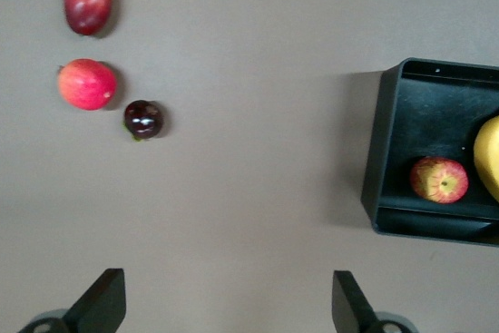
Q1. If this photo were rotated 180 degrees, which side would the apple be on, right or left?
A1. Left

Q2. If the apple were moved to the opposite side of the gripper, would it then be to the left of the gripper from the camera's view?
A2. Yes

